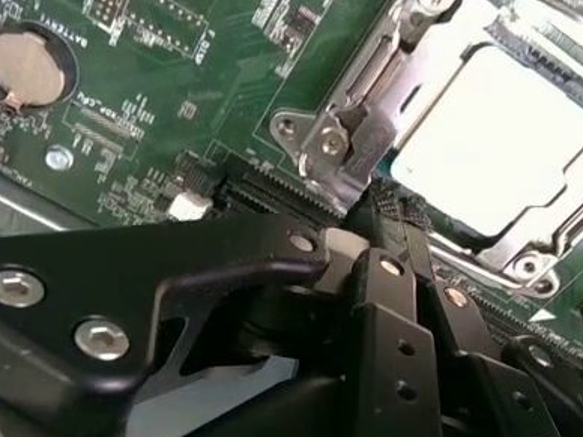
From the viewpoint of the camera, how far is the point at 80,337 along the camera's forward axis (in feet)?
0.23

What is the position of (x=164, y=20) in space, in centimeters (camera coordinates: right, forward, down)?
(-3.2, 15.9, -5.1)

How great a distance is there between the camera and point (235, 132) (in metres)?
0.17

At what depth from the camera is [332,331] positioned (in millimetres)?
111

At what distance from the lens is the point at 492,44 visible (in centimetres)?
14.3

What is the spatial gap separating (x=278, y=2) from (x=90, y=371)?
113 mm

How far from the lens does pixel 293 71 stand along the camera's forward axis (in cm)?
16.0

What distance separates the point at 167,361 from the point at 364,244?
0.185 feet

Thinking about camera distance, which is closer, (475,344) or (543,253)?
(475,344)

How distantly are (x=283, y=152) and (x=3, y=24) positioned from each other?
0.08 m

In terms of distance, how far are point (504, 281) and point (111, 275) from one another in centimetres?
13.2

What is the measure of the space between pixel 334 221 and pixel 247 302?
77 millimetres

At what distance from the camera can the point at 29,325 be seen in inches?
2.71

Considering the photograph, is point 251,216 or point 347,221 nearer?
point 251,216

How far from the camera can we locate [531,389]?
0.09 m

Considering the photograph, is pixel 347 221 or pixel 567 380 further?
pixel 347 221

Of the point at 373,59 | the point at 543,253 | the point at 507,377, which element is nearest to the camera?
the point at 507,377

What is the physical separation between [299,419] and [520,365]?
5.3 cm

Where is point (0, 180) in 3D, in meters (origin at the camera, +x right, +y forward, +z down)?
(-0.088, 0.190, -0.011)

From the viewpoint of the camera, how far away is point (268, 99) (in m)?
0.17

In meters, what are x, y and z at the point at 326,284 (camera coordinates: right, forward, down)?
(0.007, 0.114, 0.013)

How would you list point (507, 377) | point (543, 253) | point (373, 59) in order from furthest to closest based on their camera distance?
1. point (543, 253)
2. point (373, 59)
3. point (507, 377)

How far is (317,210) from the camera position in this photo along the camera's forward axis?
0.585ft
